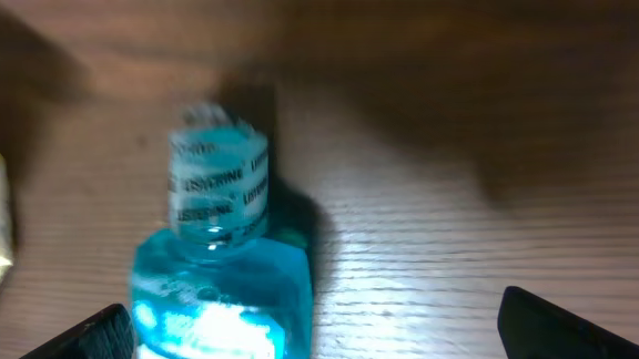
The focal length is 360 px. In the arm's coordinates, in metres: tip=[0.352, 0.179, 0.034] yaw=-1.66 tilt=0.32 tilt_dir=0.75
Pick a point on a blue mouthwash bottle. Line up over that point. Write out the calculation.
Blue mouthwash bottle: pixel (222, 286)
Where the gripper would land: (335, 263)
Gap right in the image ≈ -0.028 m
Gap up in the image ≈ 0.006 m (as if seen from straight overhead; perspective puts the point's pixel below the landing spot)
Image right, in the arm's axes = (cos(yaw), sin(yaw)) = (cos(-1.66), sin(-1.66)) = (-0.089, -0.996)
Image up, in the arm's axes = (-sin(yaw), cos(yaw)) = (0.996, -0.089)
Move = gap right × image right + gap up × image up = -0.028 × (-0.089, -0.996) + 0.006 × (0.996, -0.089) = (0.008, 0.027) m
Goal = tip + move = (0.352, 0.179) + (0.008, 0.027) = (0.360, 0.206) m
Length of the move = √(0.008² + 0.027²) = 0.028 m
Lined up to begin with (within 0.02 m)? 0.028 ≥ 0.02, so no
